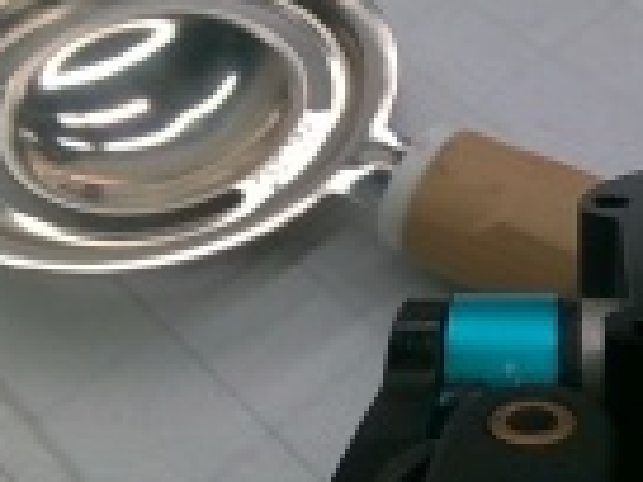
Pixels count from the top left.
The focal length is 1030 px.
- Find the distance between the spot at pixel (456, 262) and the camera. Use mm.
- 138 millimetres
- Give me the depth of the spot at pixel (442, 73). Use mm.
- 178 millimetres
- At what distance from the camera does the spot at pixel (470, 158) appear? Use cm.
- 13.8 centimetres
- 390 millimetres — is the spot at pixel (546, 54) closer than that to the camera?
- yes
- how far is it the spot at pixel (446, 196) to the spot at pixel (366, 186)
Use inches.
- 0.9 inches
